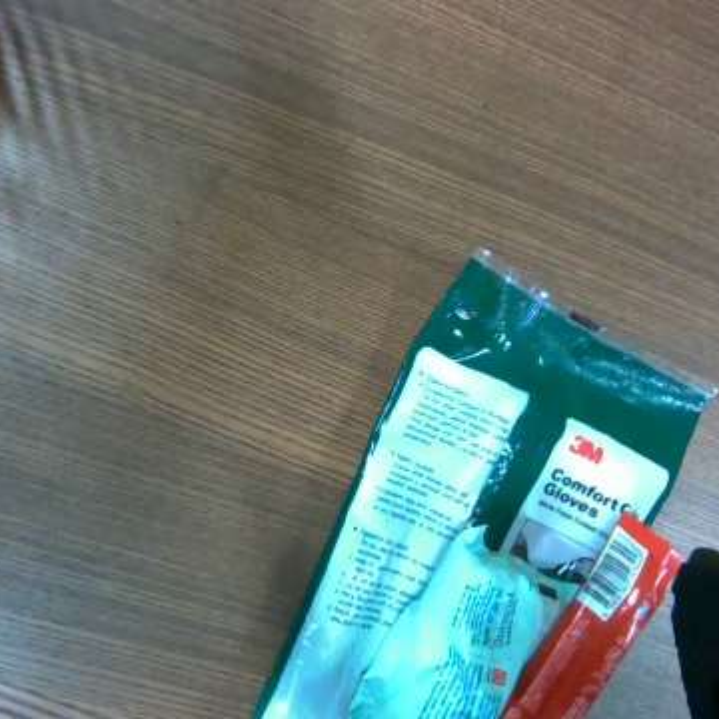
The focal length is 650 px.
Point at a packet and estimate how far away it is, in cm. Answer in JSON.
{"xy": [572, 666], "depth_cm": 23.6}
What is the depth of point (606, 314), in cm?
29.4
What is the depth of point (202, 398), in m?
0.264
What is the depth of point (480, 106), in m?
0.282
